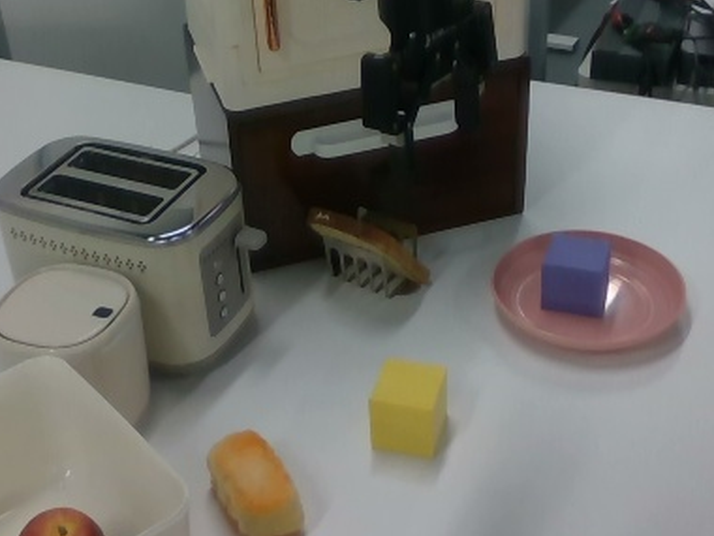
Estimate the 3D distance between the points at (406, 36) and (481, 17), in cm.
9.6
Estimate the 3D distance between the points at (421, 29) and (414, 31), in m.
0.006
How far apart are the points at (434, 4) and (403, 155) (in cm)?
12.2
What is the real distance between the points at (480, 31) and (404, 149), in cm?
12.4
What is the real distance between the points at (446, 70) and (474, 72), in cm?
4.0
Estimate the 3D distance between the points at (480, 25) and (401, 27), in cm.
9.6
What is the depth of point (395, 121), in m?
0.869
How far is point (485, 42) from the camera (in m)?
0.939
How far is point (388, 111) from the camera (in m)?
0.862
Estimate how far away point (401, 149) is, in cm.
89.3
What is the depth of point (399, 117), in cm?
88.1
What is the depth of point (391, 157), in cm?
90.4
